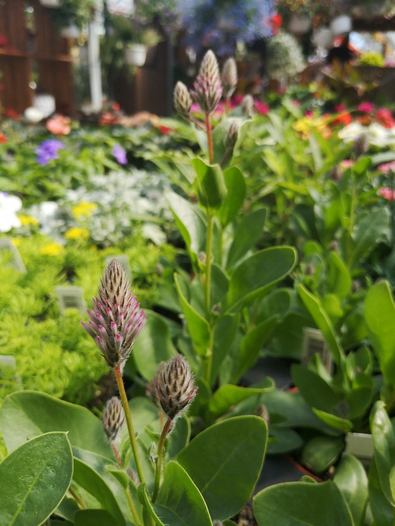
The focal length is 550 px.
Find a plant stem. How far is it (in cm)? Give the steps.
Pixel: (129, 423)
Edges: (116, 366), (142, 482)
Span in pixels = √((142 - 116)² + (482 - 366)²) = 119 px
Physical span ≈ 6.2 cm
Distance from the camera = focal length · physical span / span in pixels = 550 · 6.2 / 119 = 28.7 cm
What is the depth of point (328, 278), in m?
0.602
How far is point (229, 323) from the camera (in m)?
0.492
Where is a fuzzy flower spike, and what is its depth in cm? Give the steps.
Pixel: (115, 316)
Edges: (115, 259), (115, 366)
Span in pixels = 366 - 259 = 107 px
Physical span ≈ 5.2 cm
Distance from the camera = focal length · physical span / span in pixels = 550 · 5.2 / 107 = 26.7 cm
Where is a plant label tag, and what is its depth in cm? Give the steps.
Pixel: (315, 347)
Edges: (304, 327), (329, 373)
Span in pixels = √((329 - 304)² + (373 - 327)²) = 52 px
Physical span ≈ 5.3 cm
Distance from the camera = focal length · physical span / span in pixels = 550 · 5.3 / 52 = 56.1 cm
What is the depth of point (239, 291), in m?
0.460
